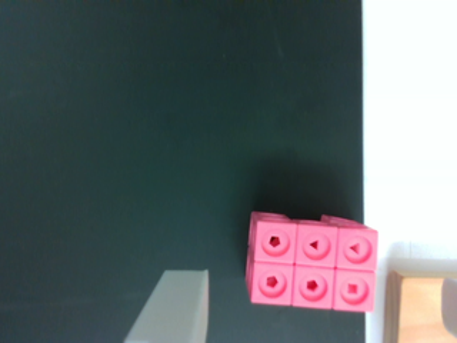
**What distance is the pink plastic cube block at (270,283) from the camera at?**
about 213 millimeters

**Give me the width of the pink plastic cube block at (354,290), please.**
about 19 millimeters

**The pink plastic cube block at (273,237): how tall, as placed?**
about 40 millimeters

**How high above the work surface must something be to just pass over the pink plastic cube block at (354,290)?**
about 40 millimeters

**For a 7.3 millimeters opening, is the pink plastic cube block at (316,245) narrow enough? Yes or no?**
no

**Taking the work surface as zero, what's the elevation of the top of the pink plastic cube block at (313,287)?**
about 41 millimeters

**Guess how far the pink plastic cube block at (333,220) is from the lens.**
about 231 millimeters

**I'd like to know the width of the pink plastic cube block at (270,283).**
about 20 millimeters

